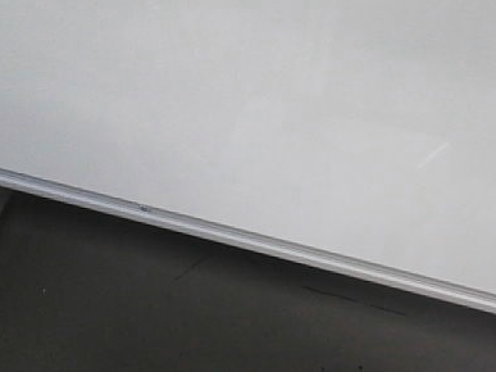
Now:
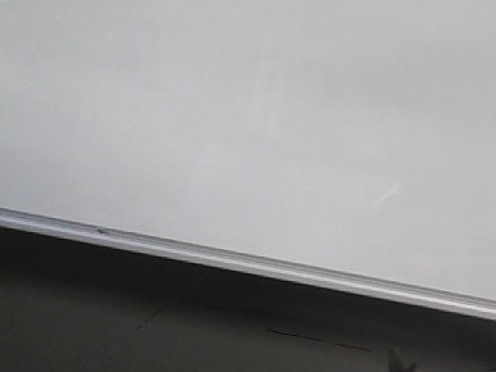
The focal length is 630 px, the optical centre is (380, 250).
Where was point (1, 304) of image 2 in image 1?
[46, 246]
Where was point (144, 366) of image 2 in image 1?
[182, 316]
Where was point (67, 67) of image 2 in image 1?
[112, 41]
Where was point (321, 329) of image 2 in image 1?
[357, 290]
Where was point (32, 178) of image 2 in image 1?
[76, 152]
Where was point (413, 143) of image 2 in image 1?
[476, 142]
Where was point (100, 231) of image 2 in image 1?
[144, 209]
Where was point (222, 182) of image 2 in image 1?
[270, 169]
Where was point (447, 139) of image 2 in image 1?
out of view
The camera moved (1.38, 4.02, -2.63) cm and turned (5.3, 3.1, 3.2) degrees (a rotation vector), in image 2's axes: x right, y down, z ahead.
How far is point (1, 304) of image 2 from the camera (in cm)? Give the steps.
Same point in image 1: (46, 246)
Lens distortion: small
Corrected for the turn = (46, 246) rotated by (-5.3, -3.1, -3.2) degrees = (1, 326)
Shift in y = 326 - 304 = 22 px
Pixels from centre = 326 - 250 = 76 px
Depth = (focal length * move down - pixels from centre * move ahead) / shift = (630 * 4.02 - 76 * (-2.63)) / 22 = (2532.6 - (-199.88)) / 22 = 2732.48 / 22 = 124.2 cm
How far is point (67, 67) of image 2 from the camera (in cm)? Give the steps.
Same point in image 1: (112, 41)
Lens distortion: small
Corrected for the turn = (112, 41) rotated by (-5.3, -3.1, -3.2) degrees = (68, 116)
Shift in y = 116 - 67 = 49 px
Pixels from centre = 116 - 250 = -134 px
Depth = (focal length * move down - pixels from centre * move ahead) / shift = (630 * 4.02 - (-134) * (-2.63)) / 49 = (2532.6 - 352.42) / 49 = 2180.18 / 49 = 44.5 cm
